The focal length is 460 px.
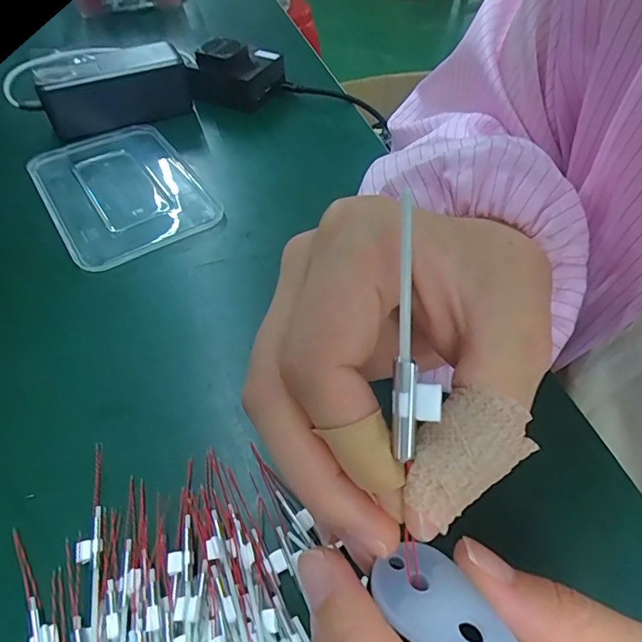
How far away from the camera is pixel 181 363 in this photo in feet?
0.92

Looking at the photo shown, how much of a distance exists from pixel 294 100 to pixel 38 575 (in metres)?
0.44

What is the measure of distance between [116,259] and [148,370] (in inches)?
3.93

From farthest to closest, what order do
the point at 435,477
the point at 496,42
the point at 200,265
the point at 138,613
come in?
1. the point at 200,265
2. the point at 496,42
3. the point at 138,613
4. the point at 435,477

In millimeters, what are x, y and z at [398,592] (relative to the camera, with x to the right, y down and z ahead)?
(18, 64, 108)

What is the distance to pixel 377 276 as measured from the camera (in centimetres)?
10.7

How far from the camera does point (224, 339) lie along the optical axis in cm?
28.8

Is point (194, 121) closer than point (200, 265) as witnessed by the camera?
No

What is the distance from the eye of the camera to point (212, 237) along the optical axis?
0.35 metres

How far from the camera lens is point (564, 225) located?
16.4cm

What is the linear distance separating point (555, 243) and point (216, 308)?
0.690 feet

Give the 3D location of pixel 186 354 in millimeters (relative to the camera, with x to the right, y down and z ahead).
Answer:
(-83, 21, 284)

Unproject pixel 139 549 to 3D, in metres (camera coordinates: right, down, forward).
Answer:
(-0.081, 0.103, 0.206)

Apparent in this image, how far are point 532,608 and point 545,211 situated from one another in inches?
4.90

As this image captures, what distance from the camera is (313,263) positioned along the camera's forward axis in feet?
0.39

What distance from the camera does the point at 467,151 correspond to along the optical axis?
17.0 cm

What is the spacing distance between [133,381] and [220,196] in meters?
0.17

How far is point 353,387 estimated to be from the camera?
10.2 centimetres

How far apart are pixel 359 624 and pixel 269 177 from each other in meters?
0.35

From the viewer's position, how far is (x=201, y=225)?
1.143 ft

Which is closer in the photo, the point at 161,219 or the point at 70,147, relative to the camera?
the point at 161,219

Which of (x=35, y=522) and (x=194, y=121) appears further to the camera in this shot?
(x=194, y=121)

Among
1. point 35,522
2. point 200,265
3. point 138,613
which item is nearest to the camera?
point 138,613
